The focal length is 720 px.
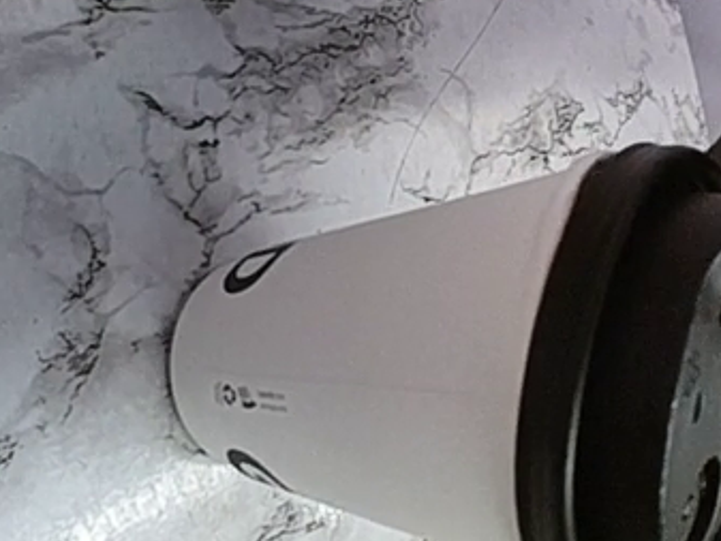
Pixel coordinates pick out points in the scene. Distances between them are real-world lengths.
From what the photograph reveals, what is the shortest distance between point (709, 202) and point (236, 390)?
104 millimetres

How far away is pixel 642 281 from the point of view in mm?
100

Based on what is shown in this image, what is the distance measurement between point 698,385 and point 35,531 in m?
0.146

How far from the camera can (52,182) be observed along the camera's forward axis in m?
0.163

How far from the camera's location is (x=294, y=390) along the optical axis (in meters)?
0.140

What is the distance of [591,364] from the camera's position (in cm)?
9.8

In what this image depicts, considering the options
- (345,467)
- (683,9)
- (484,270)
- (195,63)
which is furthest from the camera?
(683,9)

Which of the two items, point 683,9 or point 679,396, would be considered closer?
point 679,396

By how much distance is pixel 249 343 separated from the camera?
15.5 centimetres

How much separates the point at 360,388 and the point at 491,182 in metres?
0.202

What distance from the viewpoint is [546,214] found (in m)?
0.111

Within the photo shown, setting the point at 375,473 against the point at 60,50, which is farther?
the point at 60,50

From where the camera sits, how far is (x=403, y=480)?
0.395 ft

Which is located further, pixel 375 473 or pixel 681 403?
pixel 375 473

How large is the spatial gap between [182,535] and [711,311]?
0.148 meters

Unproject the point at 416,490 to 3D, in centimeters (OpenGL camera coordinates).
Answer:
(1.0, -3.7, -11.8)

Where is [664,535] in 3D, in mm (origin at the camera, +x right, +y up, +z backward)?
(46, -38, -96)

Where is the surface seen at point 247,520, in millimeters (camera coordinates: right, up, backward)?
(-32, -74, -202)

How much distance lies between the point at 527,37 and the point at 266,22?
0.180 metres

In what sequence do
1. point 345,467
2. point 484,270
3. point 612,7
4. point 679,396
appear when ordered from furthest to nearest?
point 612,7 > point 345,467 > point 484,270 > point 679,396

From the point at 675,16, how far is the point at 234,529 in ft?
1.923

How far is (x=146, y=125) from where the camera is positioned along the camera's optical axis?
18.4cm

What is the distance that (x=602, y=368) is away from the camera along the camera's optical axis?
97 millimetres
